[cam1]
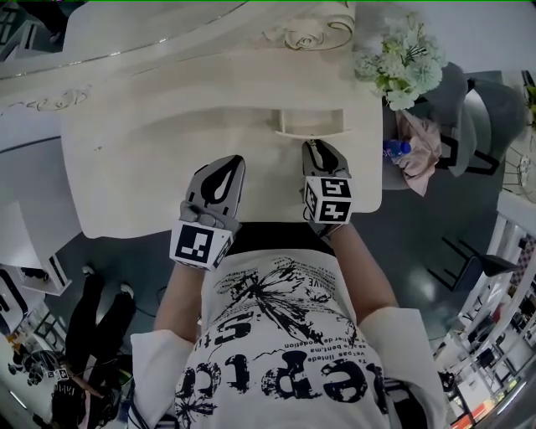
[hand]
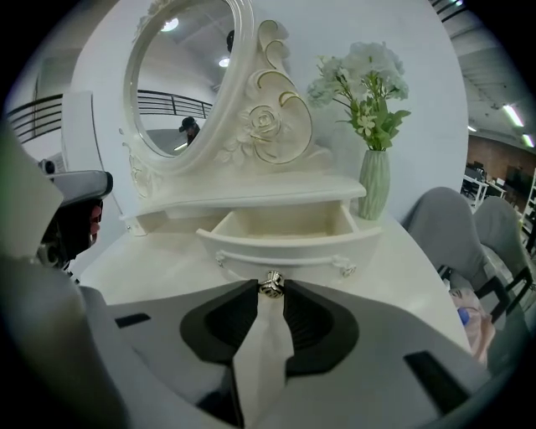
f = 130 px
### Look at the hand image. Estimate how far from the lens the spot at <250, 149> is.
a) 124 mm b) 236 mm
b)

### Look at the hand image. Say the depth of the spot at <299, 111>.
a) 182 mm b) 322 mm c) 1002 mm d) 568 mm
a)

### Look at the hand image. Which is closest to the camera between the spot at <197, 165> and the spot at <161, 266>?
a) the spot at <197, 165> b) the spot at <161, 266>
b)

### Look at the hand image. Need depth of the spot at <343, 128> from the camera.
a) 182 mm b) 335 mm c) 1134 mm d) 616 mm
a)

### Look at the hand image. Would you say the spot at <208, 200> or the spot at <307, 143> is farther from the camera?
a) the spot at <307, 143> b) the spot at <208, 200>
a)

